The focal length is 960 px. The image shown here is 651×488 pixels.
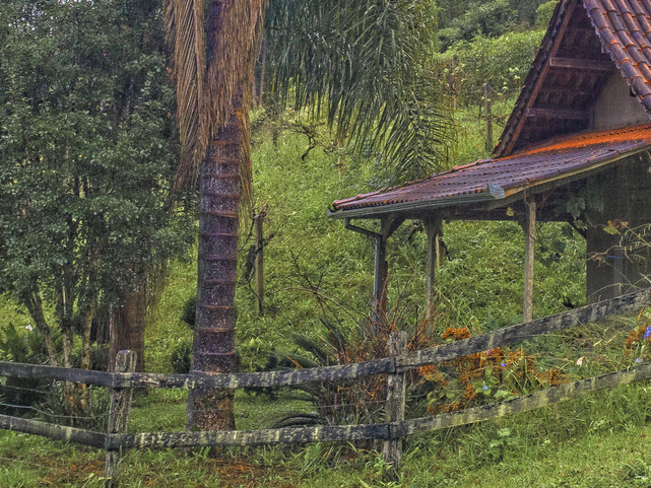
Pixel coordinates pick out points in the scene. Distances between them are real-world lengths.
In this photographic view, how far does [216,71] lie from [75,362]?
550 centimetres

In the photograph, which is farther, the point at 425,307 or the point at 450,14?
the point at 450,14

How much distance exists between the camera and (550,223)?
1882cm

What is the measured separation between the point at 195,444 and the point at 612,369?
3495 mm

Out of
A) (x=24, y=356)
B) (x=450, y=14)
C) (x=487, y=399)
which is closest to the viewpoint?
(x=487, y=399)

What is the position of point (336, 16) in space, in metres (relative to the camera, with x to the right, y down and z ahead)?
(0.15, -2.87, 11.95)

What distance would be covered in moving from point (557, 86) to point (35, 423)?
25.3ft

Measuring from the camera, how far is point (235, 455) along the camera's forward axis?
9.52m

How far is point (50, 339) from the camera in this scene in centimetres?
1204

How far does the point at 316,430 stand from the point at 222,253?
8.08 feet

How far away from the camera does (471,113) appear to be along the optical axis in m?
27.1

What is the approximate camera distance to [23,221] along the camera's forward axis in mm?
10921

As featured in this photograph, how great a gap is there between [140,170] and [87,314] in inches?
84.7

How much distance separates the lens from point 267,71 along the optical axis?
12475 mm

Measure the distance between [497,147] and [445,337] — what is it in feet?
16.9

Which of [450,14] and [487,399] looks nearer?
[487,399]

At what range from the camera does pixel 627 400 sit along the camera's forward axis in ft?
24.3

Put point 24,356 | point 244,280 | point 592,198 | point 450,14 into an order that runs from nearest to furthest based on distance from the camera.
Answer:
point 592,198 → point 24,356 → point 244,280 → point 450,14

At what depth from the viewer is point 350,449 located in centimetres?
883

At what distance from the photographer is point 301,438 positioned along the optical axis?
808 centimetres

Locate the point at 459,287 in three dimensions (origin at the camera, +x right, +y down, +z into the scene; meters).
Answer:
(2.45, 0.78, 17.46)

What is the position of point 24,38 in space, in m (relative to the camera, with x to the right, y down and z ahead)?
(-3.29, -2.29, 10.85)

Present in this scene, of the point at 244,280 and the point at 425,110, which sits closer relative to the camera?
the point at 425,110
